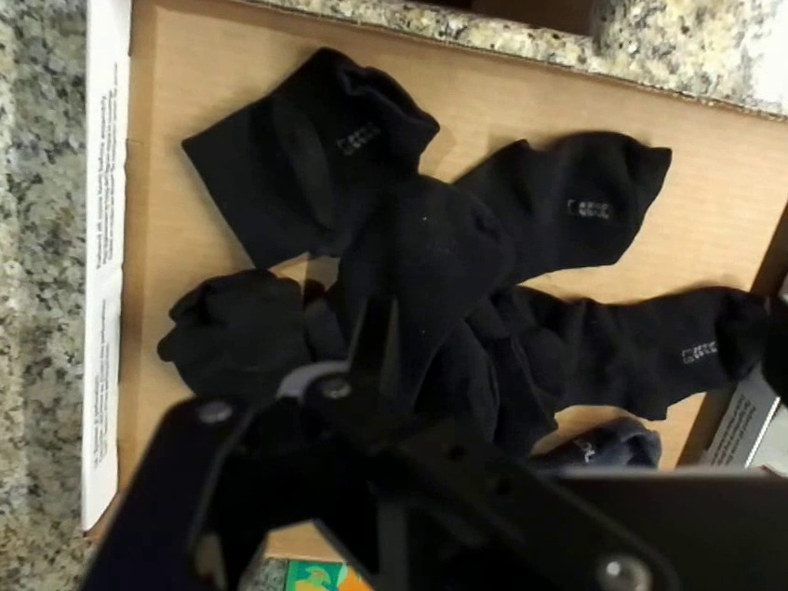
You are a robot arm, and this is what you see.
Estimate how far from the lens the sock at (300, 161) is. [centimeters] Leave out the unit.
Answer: 36.0
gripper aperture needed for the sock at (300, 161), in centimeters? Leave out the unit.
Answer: 8.2
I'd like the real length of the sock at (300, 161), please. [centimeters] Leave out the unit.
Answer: 11.9
